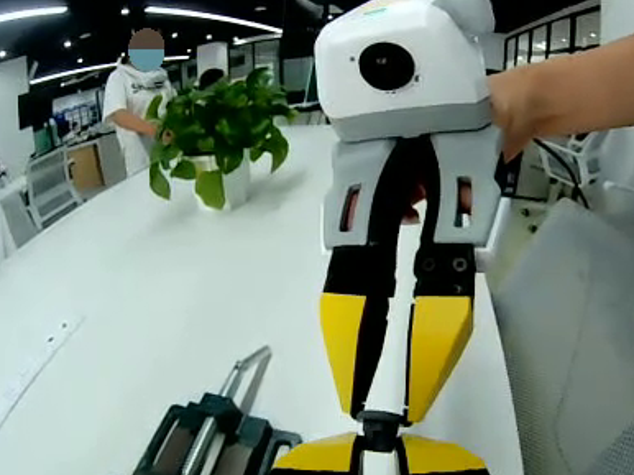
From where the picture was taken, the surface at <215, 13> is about 501 centimeters away.
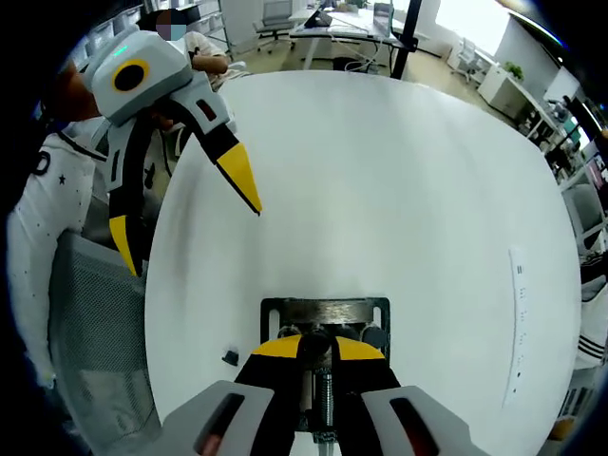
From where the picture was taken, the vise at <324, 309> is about 16 centimeters away.
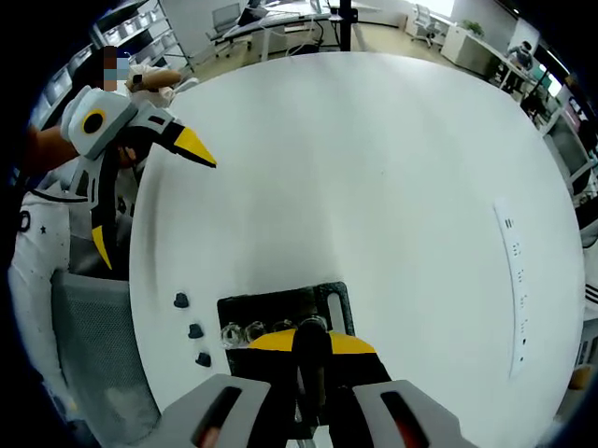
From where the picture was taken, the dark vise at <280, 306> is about 15 centimeters away.
